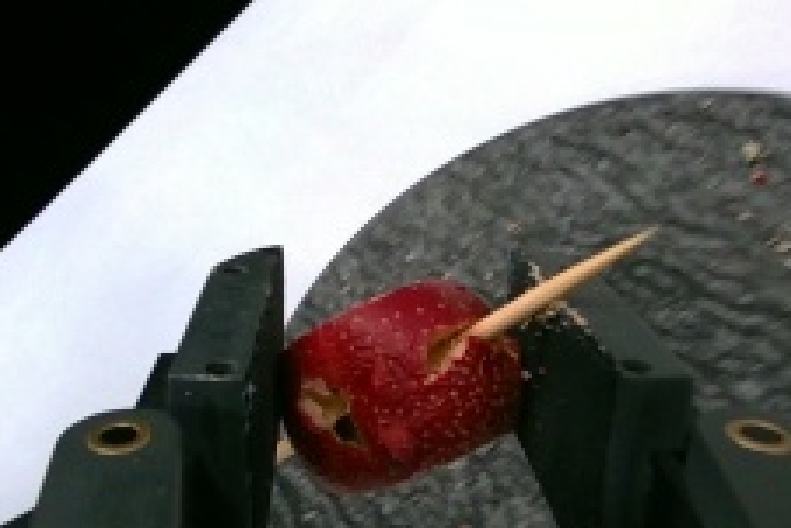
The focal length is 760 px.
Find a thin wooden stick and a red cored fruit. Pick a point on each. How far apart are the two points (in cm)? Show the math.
Thin wooden stick: at (554, 288), depth ≈ 8.7 cm
Red cored fruit: at (404, 389), depth ≈ 8.6 cm
Difference in the image plane ≈ 2.1 cm
Depth difference = 8.7 - 8.6 = 0.1 cm
Total distance = sqrt(difference in the image plane^2 + depth difference^2) = sqrt(2.1^2 + 0.1^2) = 2.1 cm
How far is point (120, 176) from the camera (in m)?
0.483
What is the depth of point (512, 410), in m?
0.092
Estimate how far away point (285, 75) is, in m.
0.453
